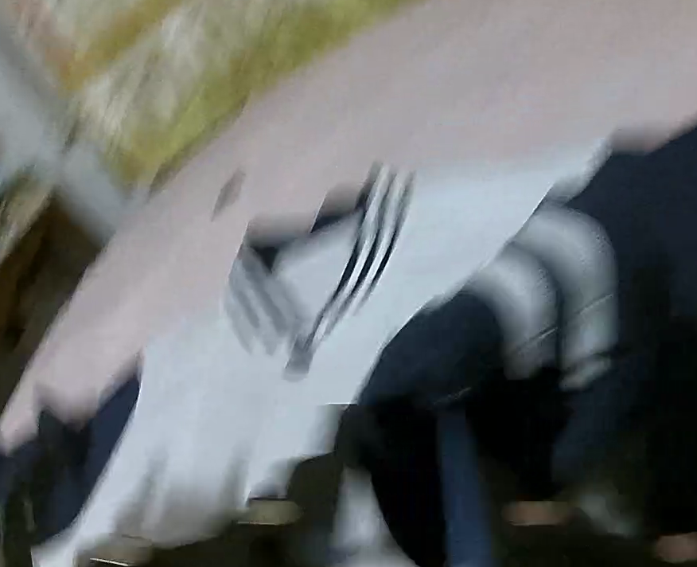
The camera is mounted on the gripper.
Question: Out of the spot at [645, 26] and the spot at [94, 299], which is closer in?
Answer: The spot at [645, 26]

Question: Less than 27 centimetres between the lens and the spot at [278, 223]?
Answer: No

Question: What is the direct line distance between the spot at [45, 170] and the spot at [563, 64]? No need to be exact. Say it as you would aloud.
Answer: One hundred seventy-two centimetres

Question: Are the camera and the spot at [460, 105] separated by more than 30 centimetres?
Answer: Yes

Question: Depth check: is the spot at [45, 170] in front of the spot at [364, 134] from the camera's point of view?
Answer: No

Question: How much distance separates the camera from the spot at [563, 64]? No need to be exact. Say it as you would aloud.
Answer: Thirty-eight centimetres

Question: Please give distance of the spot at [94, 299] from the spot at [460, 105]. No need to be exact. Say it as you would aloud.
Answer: Seventy-five centimetres

